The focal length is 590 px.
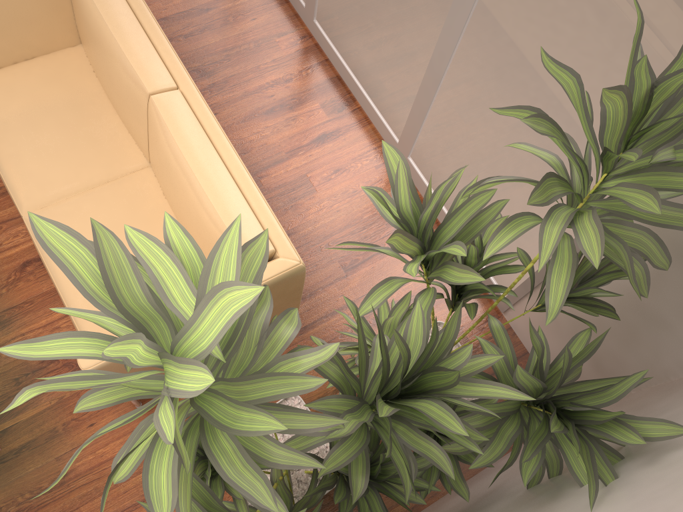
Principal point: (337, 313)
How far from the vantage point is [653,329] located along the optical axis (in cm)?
221

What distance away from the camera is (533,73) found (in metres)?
2.13

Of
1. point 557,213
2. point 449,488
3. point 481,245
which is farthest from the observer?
point 449,488

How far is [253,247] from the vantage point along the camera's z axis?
108 centimetres

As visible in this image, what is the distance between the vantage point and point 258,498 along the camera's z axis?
102cm

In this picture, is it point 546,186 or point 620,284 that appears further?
point 620,284

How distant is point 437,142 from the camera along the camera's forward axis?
2.88 m

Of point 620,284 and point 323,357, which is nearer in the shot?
point 323,357

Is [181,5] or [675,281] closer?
[675,281]

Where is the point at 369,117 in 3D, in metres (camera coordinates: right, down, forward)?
(0.18, -1.12, 3.36)

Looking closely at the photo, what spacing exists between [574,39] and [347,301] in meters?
1.17

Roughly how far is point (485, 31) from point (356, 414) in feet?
5.21

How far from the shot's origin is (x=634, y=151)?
1.17 metres

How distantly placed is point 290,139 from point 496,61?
1.34 metres

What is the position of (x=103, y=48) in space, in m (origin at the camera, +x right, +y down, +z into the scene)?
(-0.97, -1.10, 2.44)

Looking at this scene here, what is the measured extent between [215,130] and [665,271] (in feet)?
5.70

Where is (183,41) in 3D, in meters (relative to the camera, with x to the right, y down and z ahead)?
(-0.88, -1.57, 3.39)

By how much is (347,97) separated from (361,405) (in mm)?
2337

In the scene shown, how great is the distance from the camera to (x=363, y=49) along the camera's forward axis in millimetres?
3083

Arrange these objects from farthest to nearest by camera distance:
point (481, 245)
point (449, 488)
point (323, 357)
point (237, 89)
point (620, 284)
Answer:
point (237, 89)
point (620, 284)
point (449, 488)
point (481, 245)
point (323, 357)

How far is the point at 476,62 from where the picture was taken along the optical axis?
237 cm

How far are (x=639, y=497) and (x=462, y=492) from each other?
783 mm

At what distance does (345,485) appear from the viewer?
2.10 m
